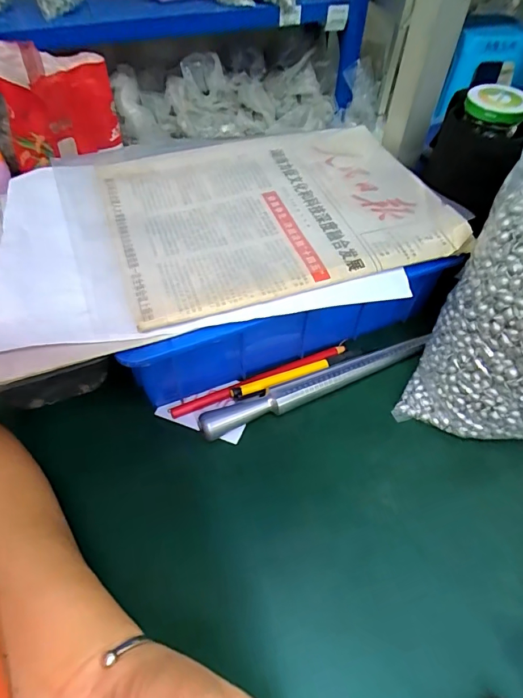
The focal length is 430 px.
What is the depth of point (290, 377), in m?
0.360
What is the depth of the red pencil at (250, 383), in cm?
36.5
